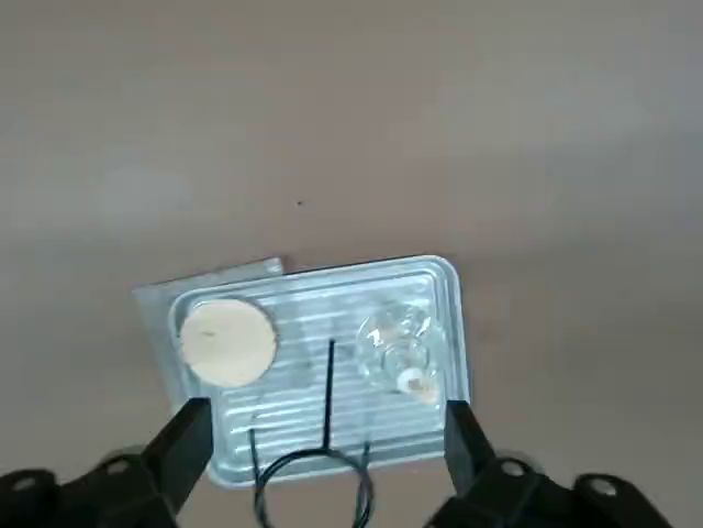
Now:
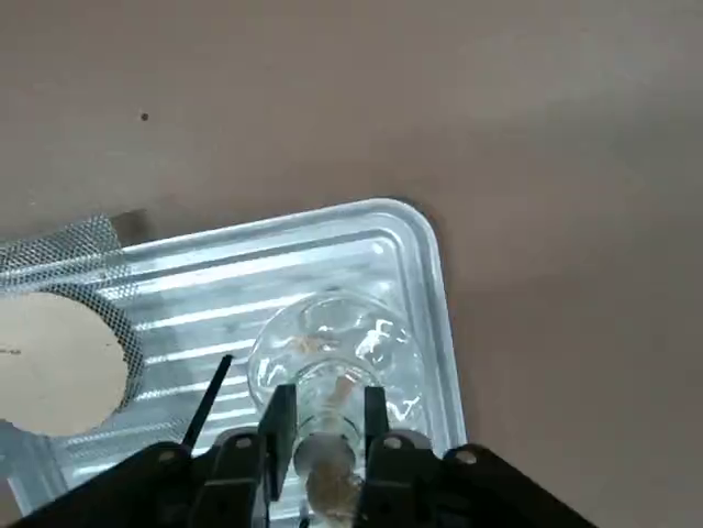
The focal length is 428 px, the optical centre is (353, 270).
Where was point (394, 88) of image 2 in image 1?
[436, 196]
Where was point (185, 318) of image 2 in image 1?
[308, 317]
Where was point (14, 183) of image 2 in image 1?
[218, 236]
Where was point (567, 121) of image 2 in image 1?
[526, 216]
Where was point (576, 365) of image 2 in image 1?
[529, 350]
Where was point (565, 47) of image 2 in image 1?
[525, 180]
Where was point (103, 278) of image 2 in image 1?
[266, 293]
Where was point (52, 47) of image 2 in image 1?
[253, 166]
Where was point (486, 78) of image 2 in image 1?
[484, 193]
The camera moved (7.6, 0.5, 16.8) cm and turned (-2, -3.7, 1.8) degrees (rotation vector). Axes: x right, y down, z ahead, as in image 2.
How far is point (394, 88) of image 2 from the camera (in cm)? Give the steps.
Same point in image 1: (436, 196)
Lens distortion: small
Corrected for the turn = (436, 196) rotated by (2, 3.7, -1.8) degrees = (463, 176)
Shift in y = 176 - 88 = 88 px
Pixels from centre = 176 - 270 = -94 px
Depth = (focal length × move down - pixels from centre × move ahead) / shift = (428 × 0.5 - (-94) × 16.8) / 88 = (214 - (-1579.2)) / 88 = 1793.2 / 88 = 20.4 cm
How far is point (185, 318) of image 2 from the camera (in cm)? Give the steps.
Same point in image 1: (308, 317)
Lens distortion: small
Corrected for the turn = (308, 317) rotated by (2, 3.7, -1.8) degrees = (337, 303)
Shift in x = 337 - 185 = 152 px
Pixels from centre = 337 - 353 = -16 px
Depth = (focal length × move right - pixels from centre × move ahead) / shift = (428 × 7.6 - (-16) × 16.8) / 152 = (3252.8 - (-268.8)) / 152 = 3521.6 / 152 = 23.2 cm
